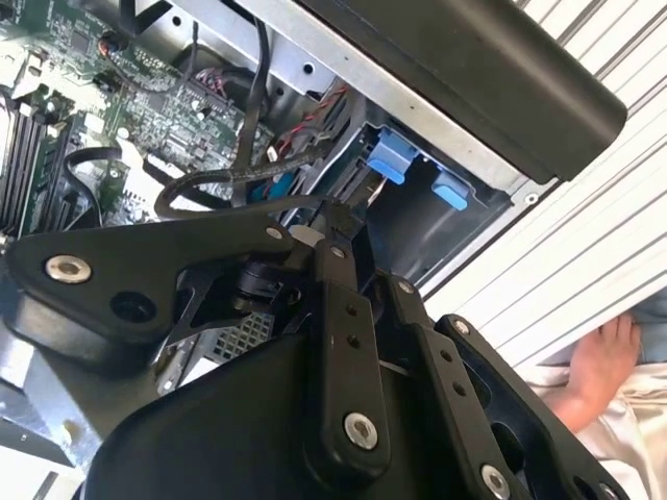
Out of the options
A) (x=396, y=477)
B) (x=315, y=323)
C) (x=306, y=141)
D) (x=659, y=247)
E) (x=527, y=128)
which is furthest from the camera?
(x=659, y=247)

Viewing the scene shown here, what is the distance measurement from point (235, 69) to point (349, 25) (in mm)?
172

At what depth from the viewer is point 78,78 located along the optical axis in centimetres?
29.3

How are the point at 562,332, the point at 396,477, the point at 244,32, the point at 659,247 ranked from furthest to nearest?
the point at 562,332 > the point at 659,247 > the point at 244,32 > the point at 396,477

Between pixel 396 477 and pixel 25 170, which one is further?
pixel 25 170

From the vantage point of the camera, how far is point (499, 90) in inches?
5.47

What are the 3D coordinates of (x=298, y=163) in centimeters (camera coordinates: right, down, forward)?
(-1.6, -4.1, 19.6)

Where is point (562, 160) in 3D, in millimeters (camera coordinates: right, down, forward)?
(84, -33, 151)

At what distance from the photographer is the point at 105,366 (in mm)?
66

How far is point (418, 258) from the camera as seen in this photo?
0.728 feet

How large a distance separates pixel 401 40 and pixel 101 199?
315 mm

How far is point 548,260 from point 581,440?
0.404m

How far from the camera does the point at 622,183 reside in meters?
0.340

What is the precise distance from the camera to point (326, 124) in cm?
22.1

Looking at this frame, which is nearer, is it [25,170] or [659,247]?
[25,170]

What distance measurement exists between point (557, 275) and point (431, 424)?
15.07 inches

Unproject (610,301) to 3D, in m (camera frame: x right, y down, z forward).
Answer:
(0.285, 0.053, 0.419)

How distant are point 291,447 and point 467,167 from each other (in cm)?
12.5

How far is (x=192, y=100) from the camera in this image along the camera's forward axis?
11.70 inches

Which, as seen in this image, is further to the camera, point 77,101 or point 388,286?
point 77,101

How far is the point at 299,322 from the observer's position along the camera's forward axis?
0.099 meters

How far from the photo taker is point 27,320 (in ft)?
0.204

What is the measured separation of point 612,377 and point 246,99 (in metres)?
0.633
